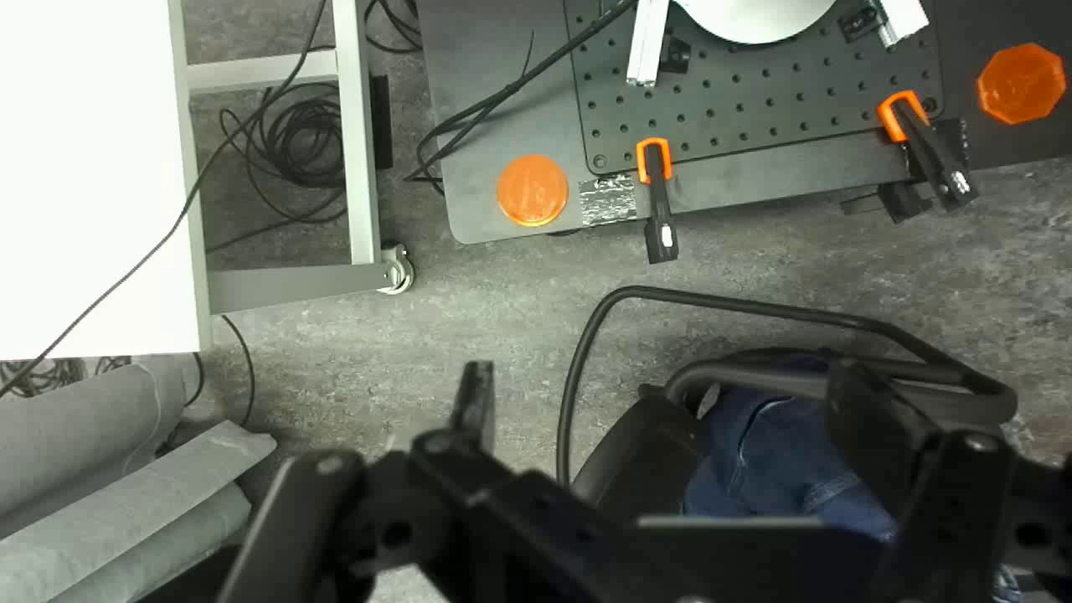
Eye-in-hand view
How wide do my fingers need to spread to hold the orange disc?
[A] 0.119 meters
[B] 0.071 meters
Answer: B
ok so the denim and the orange disc, which one is further away from the camera in this shot
[A] the orange disc
[B] the denim
Answer: B
Please report the distance between the lens and the black chair.
[A] 0.159 meters
[B] 0.095 meters
[C] 0.447 meters
[D] 0.266 meters
Answer: C
The white table at x=100, y=185 — depth?
[A] 0.385 meters
[B] 0.232 meters
[C] 0.638 meters
[D] 0.140 meters
Answer: C
camera to the black table at x=475, y=186 distance pls
[A] 0.628 meters
[B] 0.094 meters
[C] 0.334 meters
[D] 0.178 meters
Answer: A
